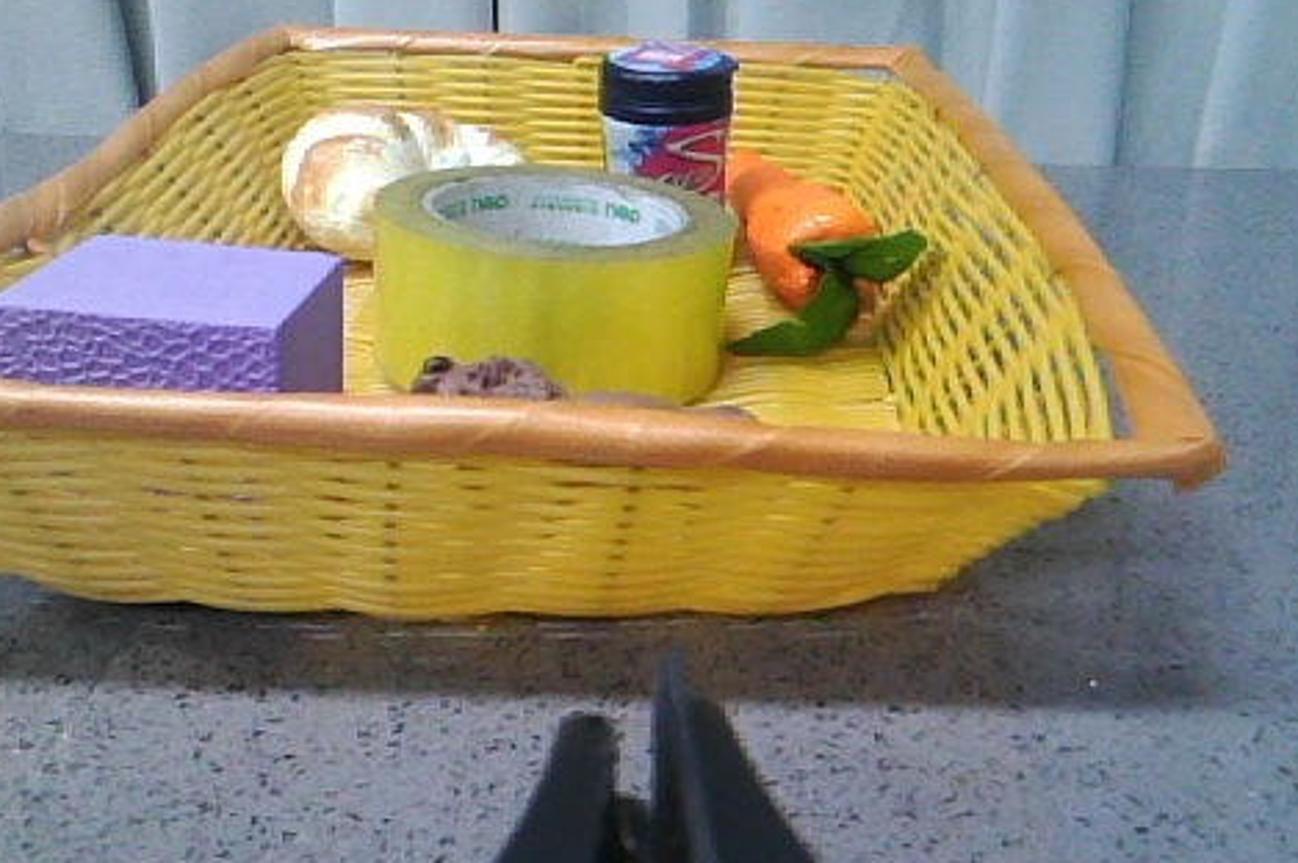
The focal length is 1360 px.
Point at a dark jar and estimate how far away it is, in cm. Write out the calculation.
Pixel: (662, 114)
Endpoints: (601, 112), (728, 123)
Size in pixels = sqrt((728 - 601)^2 + (123 - 112)^2) = 127 px
Physical size ≈ 4.5 cm
Distance from the camera = focal length * physical size / size in pixels = 1360 * 4.5 / 127 = 48.2 cm
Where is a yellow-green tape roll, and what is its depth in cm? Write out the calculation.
Pixel: (554, 280)
Endpoints: (375, 273), (726, 289)
Size in pixels = sqrt((726 - 375)^2 + (289 - 273)^2) = 351 px
Physical size ≈ 10.3 cm
Distance from the camera = focal length * physical size / size in pixels = 1360 * 10.3 / 351 = 39.9 cm
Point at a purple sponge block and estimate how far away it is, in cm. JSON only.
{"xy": [164, 311], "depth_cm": 28.0}
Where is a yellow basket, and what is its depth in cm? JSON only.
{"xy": [463, 499], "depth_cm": 25.9}
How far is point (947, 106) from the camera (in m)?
0.497
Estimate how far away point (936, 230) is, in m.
0.439
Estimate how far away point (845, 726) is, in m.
0.274
